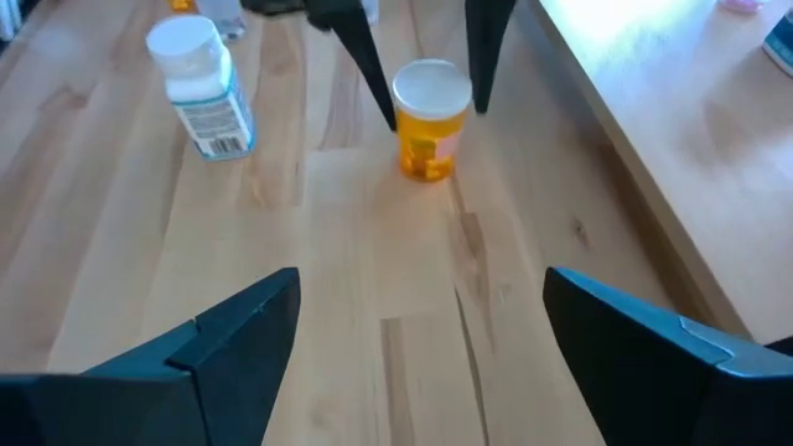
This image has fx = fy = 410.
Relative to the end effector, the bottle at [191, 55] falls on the left.
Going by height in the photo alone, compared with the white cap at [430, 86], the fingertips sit lower.
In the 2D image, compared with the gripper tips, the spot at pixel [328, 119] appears higher.
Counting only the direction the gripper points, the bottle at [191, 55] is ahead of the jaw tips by 150 mm.
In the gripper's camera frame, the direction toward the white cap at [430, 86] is up.
